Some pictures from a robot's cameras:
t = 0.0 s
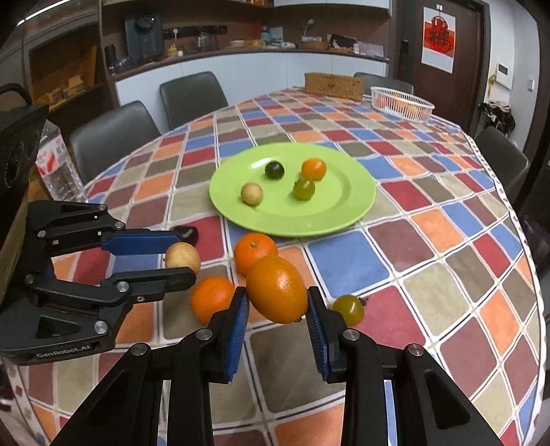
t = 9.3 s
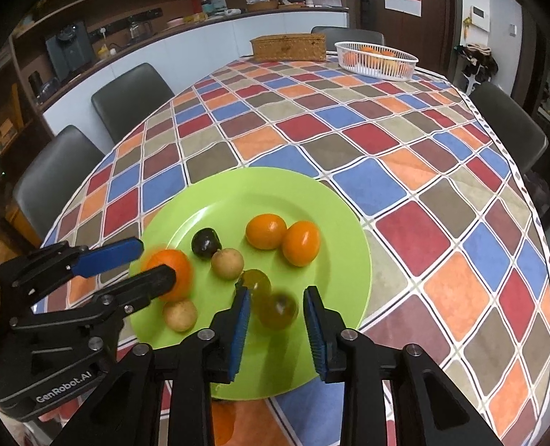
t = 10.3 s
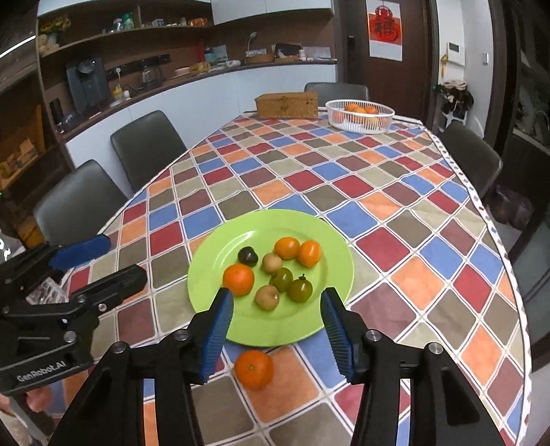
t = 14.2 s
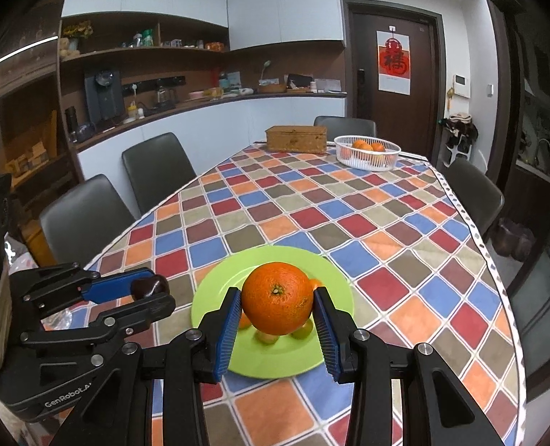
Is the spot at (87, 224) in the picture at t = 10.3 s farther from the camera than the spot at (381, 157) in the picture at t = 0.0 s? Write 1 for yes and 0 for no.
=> 1
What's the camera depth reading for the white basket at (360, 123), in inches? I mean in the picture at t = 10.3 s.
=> Approx. 26 inches
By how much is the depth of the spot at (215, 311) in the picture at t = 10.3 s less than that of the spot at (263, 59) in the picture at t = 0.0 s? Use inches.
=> 51 inches
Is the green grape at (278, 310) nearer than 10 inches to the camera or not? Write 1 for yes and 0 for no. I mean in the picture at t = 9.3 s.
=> 1
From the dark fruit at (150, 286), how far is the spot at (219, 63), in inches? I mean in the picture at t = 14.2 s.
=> Approx. 98 inches
